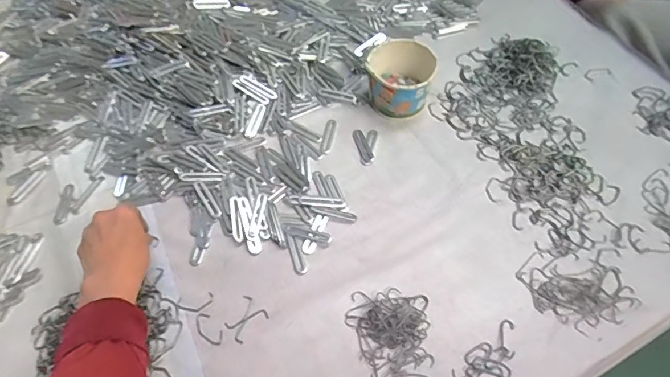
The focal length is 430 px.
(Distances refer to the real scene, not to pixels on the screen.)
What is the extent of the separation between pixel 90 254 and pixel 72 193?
0.604 ft

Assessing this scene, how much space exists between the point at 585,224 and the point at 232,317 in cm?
43.2

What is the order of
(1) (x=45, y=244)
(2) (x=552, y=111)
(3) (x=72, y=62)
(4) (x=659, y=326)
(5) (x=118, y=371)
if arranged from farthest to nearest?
(3) (x=72, y=62)
(2) (x=552, y=111)
(1) (x=45, y=244)
(4) (x=659, y=326)
(5) (x=118, y=371)

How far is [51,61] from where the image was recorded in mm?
683

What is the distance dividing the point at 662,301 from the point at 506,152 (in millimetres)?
238

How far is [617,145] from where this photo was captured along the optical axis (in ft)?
1.892

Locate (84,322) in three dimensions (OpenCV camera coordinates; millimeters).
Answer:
(-198, 105, 342)

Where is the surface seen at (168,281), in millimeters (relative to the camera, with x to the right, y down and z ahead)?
(-192, 107, 501)

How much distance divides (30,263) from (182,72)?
31.4 cm

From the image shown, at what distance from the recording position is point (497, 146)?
0.585 meters

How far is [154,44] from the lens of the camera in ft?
2.132

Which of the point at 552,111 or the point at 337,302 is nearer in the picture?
the point at 337,302

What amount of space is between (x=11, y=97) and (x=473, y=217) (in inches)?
27.36

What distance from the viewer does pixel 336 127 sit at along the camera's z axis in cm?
61.5

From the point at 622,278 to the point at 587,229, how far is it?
0.065m

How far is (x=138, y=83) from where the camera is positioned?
25.10 inches

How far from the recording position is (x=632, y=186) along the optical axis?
1.796 ft

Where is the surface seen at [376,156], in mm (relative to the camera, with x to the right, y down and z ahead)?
(56, -43, 584)

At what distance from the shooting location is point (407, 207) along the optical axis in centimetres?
54.9

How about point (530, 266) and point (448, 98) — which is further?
point (448, 98)

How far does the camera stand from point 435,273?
49.8 cm

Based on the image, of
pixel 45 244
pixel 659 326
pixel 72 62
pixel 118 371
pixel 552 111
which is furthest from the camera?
pixel 72 62

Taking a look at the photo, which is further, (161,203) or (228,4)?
(228,4)
